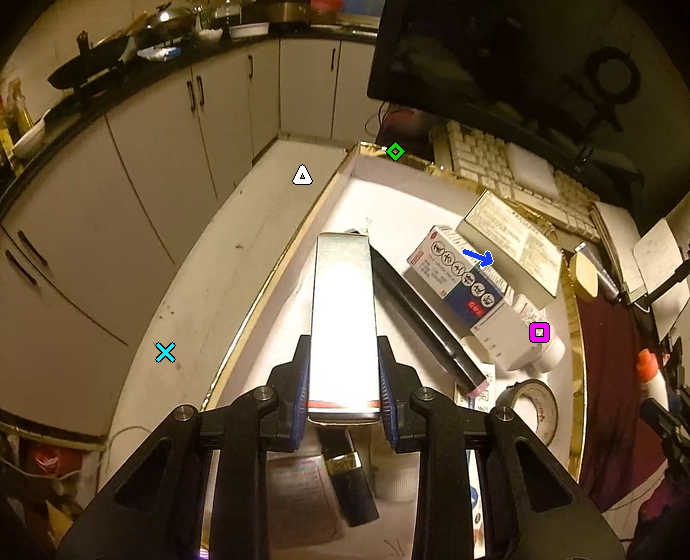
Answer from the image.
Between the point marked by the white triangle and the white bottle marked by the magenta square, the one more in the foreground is the white bottle marked by the magenta square.
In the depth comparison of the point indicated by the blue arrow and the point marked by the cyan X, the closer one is the point indicated by the blue arrow.
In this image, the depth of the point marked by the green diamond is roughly 217 mm.
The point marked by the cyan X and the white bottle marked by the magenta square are 1005 mm apart.
